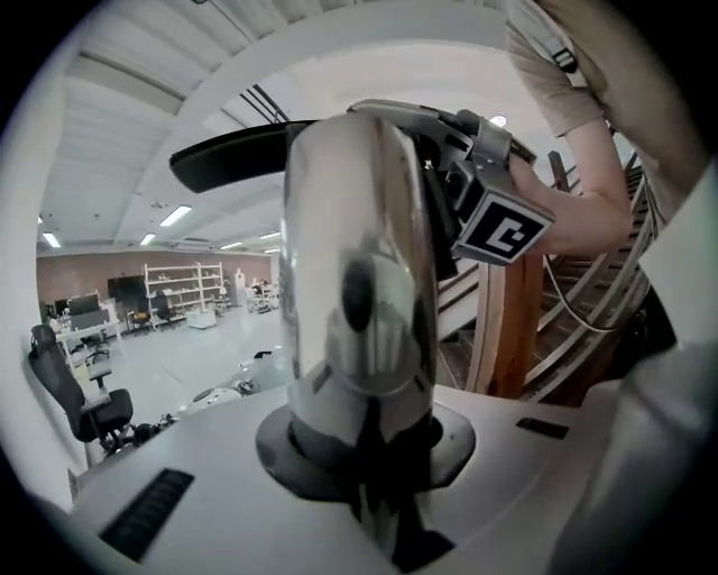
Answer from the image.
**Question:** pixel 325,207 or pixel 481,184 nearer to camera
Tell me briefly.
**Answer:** The nearer to the camera, of pixel 325,207 and pixel 481,184, is pixel 325,207.

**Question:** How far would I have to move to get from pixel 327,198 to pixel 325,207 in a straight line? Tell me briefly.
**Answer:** The actual distance between pixel 327,198 and pixel 325,207 is close to 4 mm.

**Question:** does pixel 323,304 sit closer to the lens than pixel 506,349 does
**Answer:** Yes

